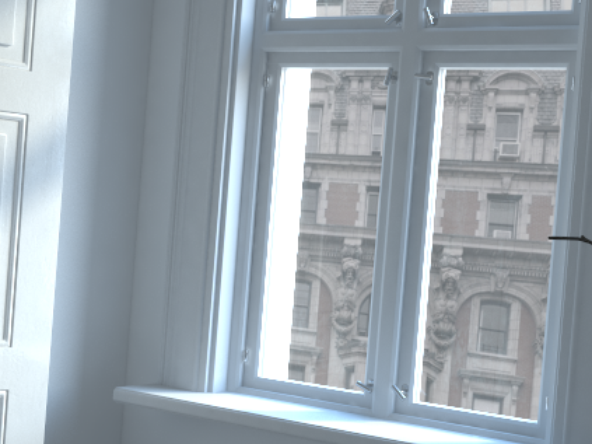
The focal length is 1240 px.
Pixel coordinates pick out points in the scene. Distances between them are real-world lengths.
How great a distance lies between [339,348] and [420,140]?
0.63 meters

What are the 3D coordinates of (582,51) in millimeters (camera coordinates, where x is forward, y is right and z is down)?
(2991, 695, -413)

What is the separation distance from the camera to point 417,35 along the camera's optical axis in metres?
3.33

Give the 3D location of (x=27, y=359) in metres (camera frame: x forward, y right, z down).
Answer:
(3.29, -0.71, 0.36)

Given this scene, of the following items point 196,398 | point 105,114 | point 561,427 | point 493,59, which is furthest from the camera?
point 105,114

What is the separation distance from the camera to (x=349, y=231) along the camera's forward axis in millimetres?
3493

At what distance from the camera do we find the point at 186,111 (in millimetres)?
3660

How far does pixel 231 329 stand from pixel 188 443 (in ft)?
1.21

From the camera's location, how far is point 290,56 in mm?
3601

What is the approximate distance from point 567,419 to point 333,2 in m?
1.37

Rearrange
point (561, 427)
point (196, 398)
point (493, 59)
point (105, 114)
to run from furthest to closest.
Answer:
point (105, 114) > point (196, 398) > point (493, 59) > point (561, 427)

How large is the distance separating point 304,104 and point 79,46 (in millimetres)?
665

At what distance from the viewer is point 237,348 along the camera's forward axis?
3.64m

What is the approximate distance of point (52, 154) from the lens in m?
3.31

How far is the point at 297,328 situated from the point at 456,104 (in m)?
0.80

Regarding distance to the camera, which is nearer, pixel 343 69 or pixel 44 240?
pixel 44 240

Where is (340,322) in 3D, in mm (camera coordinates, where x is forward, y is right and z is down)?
(3496, 127, 285)

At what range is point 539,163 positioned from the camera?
317 cm

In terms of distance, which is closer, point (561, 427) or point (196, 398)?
point (561, 427)

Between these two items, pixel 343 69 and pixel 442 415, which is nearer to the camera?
pixel 442 415

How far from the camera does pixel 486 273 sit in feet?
10.6

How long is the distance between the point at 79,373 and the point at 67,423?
15 centimetres

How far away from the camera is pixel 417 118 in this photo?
3.35 meters
